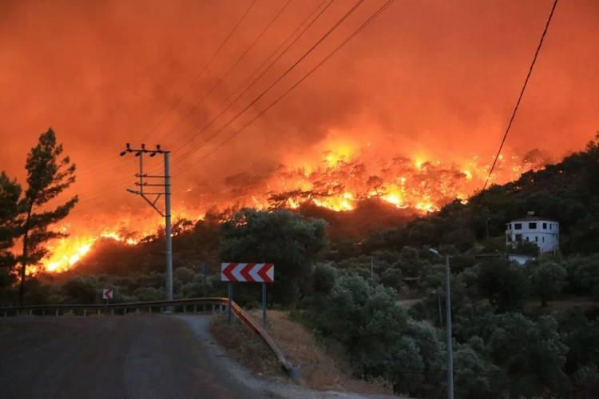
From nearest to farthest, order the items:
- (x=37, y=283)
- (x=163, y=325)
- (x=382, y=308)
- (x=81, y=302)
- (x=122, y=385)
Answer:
1. (x=122, y=385)
2. (x=163, y=325)
3. (x=382, y=308)
4. (x=37, y=283)
5. (x=81, y=302)

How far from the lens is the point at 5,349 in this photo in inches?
707

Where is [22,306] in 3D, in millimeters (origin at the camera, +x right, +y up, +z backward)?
(-22427, -8673, -45219)

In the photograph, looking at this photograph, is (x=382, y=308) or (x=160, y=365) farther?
(x=382, y=308)

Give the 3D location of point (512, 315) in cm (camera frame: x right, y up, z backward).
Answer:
(2240, -1219, -5872)

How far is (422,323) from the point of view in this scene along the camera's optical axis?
4247 cm

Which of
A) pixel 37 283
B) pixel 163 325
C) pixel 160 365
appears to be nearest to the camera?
pixel 160 365

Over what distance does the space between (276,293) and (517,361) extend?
25544 millimetres

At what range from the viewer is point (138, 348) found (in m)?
17.4

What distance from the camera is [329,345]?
86.6 feet

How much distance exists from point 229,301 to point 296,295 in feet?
56.8

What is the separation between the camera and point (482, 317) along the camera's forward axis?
2371 inches

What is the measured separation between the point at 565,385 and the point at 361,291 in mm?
26579

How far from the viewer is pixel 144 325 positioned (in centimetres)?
2462

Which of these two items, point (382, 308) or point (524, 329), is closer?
point (382, 308)

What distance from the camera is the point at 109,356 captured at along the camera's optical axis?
1592cm

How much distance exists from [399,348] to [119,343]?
20678 mm

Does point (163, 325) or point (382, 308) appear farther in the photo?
point (382, 308)

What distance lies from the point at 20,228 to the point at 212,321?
34308 millimetres

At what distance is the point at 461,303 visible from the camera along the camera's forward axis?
216ft

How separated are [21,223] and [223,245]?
24084mm

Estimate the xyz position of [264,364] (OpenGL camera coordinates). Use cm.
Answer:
(-86, -408, -1382)

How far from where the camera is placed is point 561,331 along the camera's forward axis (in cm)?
5538
